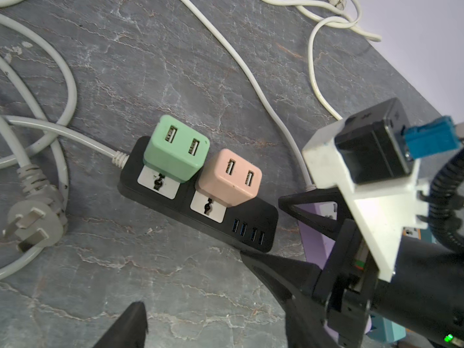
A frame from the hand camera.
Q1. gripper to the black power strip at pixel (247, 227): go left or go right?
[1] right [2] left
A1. 1

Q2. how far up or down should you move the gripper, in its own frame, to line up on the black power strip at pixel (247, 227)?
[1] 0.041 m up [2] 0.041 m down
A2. 2

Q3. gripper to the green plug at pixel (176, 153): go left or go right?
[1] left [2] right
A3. 1

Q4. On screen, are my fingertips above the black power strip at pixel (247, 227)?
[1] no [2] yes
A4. 1

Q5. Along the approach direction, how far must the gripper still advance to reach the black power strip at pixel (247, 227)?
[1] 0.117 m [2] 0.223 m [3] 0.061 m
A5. 1

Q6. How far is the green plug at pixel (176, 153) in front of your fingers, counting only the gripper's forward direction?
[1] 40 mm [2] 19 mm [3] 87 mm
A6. 3

